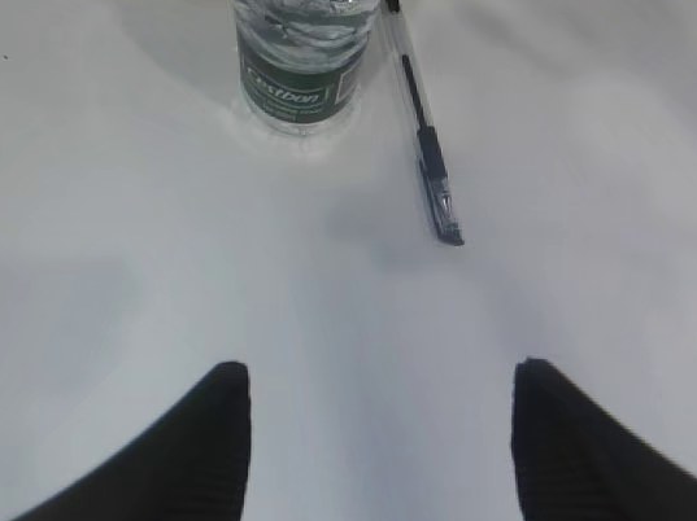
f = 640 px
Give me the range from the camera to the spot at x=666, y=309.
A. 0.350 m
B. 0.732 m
A.
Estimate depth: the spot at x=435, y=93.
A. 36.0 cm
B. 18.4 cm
A.
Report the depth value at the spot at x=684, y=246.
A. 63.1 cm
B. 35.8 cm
B.
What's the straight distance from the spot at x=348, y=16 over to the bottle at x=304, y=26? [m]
0.017 m
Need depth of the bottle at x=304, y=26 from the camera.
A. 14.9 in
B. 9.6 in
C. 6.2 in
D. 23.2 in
B.
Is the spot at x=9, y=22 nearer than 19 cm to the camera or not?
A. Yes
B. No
B.
